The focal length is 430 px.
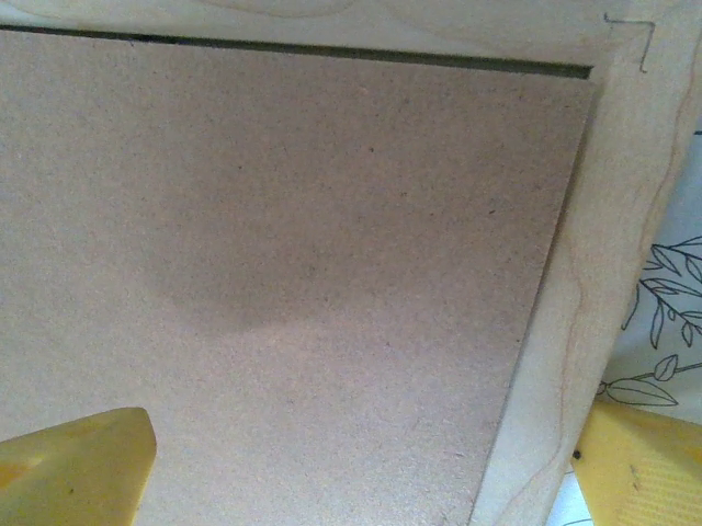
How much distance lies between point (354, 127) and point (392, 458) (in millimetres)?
80

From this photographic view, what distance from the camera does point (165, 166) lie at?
10.3cm

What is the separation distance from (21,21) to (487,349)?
0.139 metres

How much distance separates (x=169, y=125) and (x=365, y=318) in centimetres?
6.4

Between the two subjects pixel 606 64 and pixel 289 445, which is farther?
pixel 289 445

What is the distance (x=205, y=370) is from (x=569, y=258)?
0.097 meters

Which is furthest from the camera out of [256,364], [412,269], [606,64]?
[256,364]

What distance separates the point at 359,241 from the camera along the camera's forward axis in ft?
0.298

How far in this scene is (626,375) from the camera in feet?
0.284

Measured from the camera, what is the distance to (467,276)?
3.35 inches

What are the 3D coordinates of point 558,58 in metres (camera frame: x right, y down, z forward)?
(0.033, -0.033, 0.069)

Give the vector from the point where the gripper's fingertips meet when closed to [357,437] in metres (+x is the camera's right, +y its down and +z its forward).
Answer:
(0.000, 0.009, 0.015)

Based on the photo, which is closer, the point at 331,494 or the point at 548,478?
the point at 548,478

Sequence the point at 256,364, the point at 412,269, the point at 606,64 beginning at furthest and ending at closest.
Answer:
the point at 256,364 > the point at 412,269 > the point at 606,64

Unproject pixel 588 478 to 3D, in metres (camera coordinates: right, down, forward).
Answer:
(0.048, 0.044, 0.087)

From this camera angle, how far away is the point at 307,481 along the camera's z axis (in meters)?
0.121

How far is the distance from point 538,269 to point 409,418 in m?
0.047

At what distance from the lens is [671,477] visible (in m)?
0.065

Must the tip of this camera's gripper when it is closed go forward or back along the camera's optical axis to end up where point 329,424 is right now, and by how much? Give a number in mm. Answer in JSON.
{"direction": "forward", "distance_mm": 17}

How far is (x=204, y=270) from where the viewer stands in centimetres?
10.9

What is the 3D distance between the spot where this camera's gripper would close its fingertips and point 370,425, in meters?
0.014

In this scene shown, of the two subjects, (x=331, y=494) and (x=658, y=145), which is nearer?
(x=658, y=145)

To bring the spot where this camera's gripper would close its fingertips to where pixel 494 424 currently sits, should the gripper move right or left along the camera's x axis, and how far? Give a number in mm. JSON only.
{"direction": "right", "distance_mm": 30}

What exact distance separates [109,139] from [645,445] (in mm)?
132

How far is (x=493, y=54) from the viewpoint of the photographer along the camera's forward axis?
0.237 ft

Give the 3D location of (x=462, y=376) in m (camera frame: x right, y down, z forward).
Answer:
(0.023, 0.025, 0.093)

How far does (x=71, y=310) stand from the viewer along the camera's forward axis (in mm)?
135
